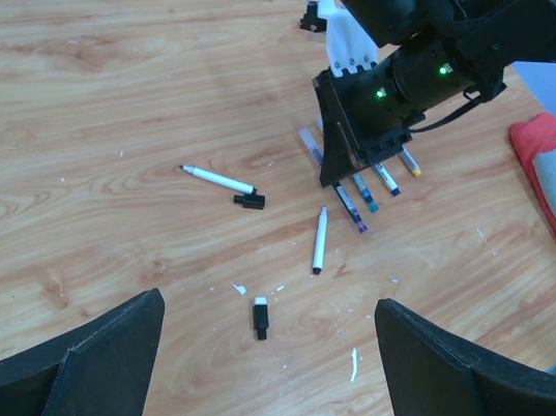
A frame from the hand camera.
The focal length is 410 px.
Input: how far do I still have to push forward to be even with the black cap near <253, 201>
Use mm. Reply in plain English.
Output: The approach-axis offset between the TCP and the black cap near <253, 201> is 239 mm.
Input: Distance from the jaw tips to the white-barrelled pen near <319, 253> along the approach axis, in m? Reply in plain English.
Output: In the gripper's forward direction, the gap from the tips to the white-barrelled pen near <319, 253> measures 0.199 m.
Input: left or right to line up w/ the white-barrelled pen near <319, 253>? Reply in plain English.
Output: Relative to the end effector, the white-barrelled pen near <319, 253> falls on the right.
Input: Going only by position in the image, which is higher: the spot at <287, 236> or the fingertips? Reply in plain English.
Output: The spot at <287, 236> is higher in the image.
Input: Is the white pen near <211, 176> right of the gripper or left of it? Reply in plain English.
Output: The lateral correction needed for the white pen near <211, 176> is to the left.
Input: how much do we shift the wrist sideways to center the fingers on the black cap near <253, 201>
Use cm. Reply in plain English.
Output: To line the gripper up with the black cap near <253, 201>, it needs to move 2.2 cm left.
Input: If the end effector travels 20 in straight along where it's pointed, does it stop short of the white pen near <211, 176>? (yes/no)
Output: No.
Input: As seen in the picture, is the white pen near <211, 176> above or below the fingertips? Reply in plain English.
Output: In the picture, the white pen near <211, 176> is above the fingertips.
